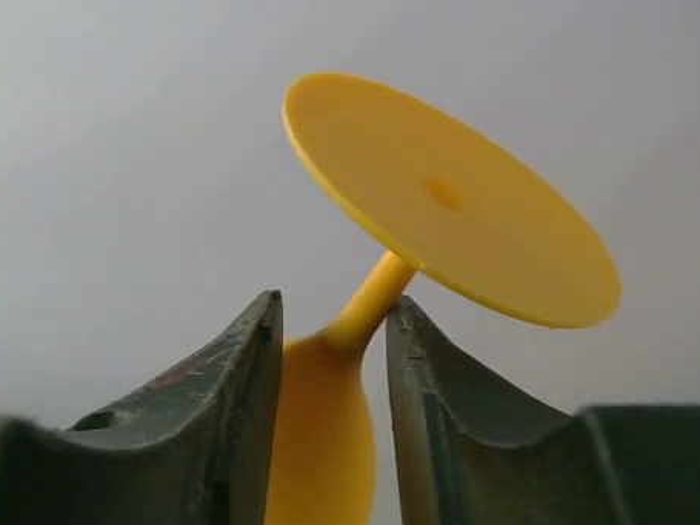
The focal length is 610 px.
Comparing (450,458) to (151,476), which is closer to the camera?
(151,476)

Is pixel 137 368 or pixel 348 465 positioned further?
pixel 137 368

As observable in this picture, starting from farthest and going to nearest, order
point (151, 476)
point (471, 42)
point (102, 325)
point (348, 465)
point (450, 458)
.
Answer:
1. point (102, 325)
2. point (471, 42)
3. point (348, 465)
4. point (450, 458)
5. point (151, 476)

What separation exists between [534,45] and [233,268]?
1.317 ft

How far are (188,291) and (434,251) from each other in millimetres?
596

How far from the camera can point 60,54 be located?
60.6cm

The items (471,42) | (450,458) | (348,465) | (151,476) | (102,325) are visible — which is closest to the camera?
(151,476)

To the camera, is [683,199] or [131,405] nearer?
[131,405]

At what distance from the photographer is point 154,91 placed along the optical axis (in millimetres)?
616

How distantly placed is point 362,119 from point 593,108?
0.602 m

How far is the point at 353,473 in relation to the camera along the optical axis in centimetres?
15.0

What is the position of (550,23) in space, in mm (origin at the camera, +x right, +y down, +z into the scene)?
(212, -253, 622)

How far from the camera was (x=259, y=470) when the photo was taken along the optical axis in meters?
0.114

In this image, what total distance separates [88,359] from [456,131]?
634 millimetres

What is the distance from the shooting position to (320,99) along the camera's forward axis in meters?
0.115

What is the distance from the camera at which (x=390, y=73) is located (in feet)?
2.046

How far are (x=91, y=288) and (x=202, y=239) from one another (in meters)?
0.133

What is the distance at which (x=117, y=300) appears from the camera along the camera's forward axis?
2.162 feet

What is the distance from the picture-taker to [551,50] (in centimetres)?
62.8

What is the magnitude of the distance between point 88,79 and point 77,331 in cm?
27.2

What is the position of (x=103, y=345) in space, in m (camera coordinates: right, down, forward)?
(-0.271, 0.091, 0.669)

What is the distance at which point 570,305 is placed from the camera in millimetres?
100

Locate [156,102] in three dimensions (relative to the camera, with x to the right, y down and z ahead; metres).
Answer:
(-0.202, -0.167, 0.618)
